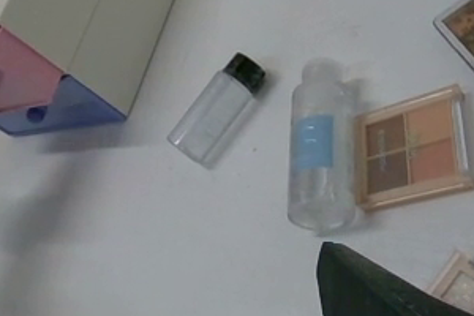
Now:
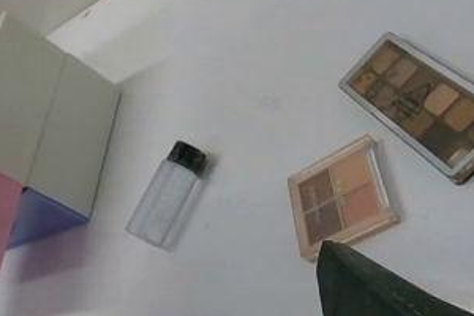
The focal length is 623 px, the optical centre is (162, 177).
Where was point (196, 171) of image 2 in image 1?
[252, 89]
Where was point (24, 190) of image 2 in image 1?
[64, 77]
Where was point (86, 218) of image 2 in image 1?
[124, 116]
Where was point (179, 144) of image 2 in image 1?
[239, 57]
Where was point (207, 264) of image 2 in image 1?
[249, 191]
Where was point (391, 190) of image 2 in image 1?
[472, 151]
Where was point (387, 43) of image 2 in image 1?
out of view
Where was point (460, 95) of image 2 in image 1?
out of view
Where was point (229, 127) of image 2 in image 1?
[297, 46]
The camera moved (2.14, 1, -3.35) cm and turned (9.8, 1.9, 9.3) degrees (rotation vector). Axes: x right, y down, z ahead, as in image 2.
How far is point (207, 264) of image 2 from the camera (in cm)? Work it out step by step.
In image 1: (249, 191)
Lens distortion: small
Corrected for the turn = (249, 191) rotated by (-9.8, -1.9, -9.3) degrees = (239, 285)
Shift in x = 239 - 207 = 32 px
Pixels from centre = 239 - 162 = 77 px
Depth = (focal length * move right - pixels from centre * move ahead) / shift = (623 * 2.14 - 77 * (-3.35)) / 32 = (1333.22 - (-257.95)) / 32 = 1591.17 / 32 = 49.7 cm
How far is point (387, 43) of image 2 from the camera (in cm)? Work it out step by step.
In image 1: out of view, so can't triangulate
Estimated depth ~ 44.0 cm
